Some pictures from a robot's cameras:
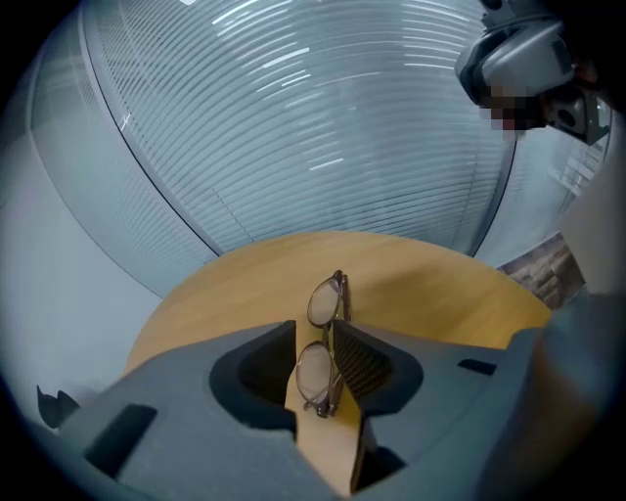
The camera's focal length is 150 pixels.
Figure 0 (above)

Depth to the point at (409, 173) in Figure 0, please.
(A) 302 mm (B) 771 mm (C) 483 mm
A
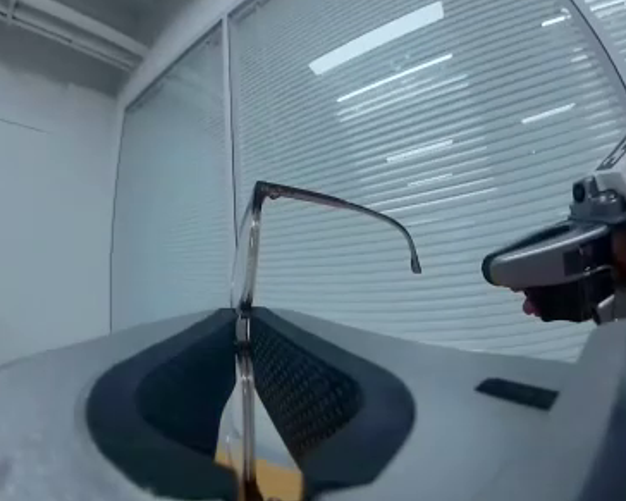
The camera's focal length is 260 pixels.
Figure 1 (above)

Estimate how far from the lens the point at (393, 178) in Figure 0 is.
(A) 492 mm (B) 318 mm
B
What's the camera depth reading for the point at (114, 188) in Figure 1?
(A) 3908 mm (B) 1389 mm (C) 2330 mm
B
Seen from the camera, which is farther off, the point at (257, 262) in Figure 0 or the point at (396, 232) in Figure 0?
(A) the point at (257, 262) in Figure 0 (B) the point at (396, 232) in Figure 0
B
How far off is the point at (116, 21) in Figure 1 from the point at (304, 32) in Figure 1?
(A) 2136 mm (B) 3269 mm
A
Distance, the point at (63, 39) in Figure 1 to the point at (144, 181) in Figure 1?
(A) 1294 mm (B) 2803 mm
A
